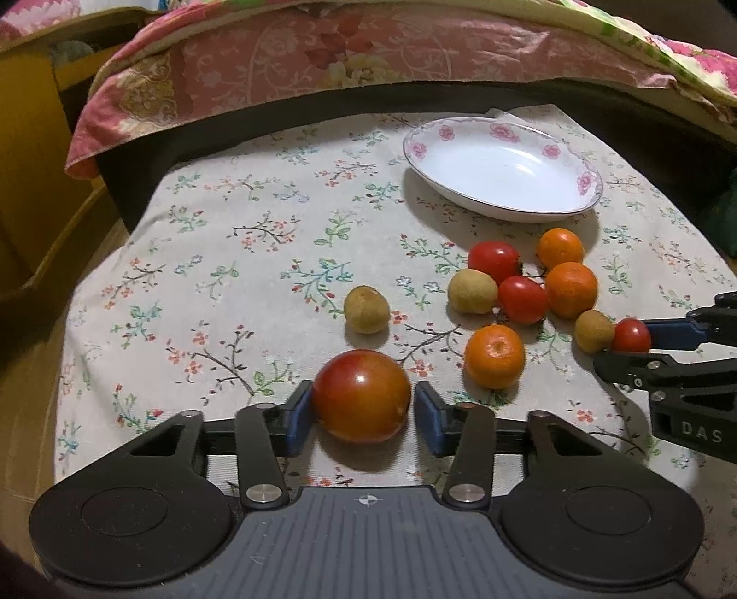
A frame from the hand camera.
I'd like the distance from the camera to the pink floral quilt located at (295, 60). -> 31.2 centimeters from the camera.
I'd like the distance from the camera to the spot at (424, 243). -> 24.1 centimeters from the camera.
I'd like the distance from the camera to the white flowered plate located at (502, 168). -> 29.4 centimeters from the camera.
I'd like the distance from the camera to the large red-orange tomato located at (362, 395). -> 12.4 centimeters from the camera.
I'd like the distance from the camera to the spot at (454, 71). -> 34.5 centimeters from the camera.
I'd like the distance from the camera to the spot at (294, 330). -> 19.5 centimeters from the camera.
